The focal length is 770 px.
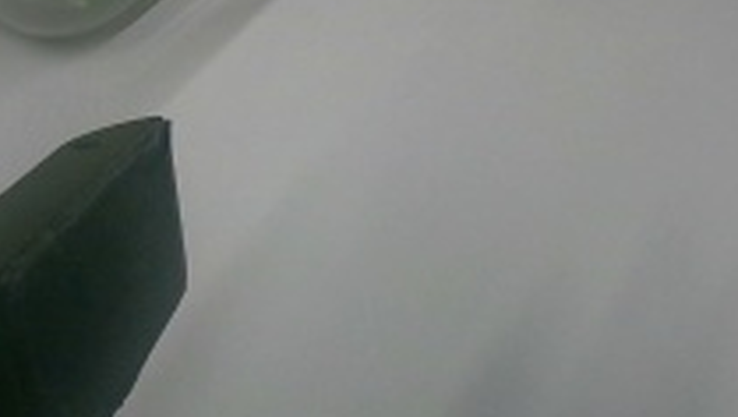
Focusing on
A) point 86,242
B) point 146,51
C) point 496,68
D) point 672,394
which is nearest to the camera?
point 86,242

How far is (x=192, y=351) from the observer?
0.517 ft

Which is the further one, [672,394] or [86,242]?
[672,394]

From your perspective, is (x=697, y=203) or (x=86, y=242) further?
(x=697, y=203)

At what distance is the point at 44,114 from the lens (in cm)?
20.7

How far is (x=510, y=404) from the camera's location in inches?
5.51

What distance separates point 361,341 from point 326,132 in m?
0.057

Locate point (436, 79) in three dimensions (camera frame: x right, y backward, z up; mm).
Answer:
(17, -193, 33)

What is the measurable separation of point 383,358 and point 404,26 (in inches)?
3.83

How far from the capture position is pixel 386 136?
0.184 meters

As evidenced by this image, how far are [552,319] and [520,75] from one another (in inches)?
2.70

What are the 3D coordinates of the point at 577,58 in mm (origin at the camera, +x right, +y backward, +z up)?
(53, -190, 38)

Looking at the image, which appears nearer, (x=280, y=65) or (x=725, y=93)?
(x=725, y=93)

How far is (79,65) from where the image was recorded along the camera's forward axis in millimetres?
217

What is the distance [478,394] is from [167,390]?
0.198 ft

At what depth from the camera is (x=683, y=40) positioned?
0.617 feet

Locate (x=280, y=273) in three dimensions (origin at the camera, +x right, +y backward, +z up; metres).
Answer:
(-0.018, -0.165, -0.014)

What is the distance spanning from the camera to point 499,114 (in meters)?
0.182

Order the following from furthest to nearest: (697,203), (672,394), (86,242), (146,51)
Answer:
(146,51)
(697,203)
(672,394)
(86,242)

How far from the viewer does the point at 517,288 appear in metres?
0.154

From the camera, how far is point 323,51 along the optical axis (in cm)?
20.5

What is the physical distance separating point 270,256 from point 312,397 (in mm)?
35

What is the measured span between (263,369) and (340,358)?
15mm
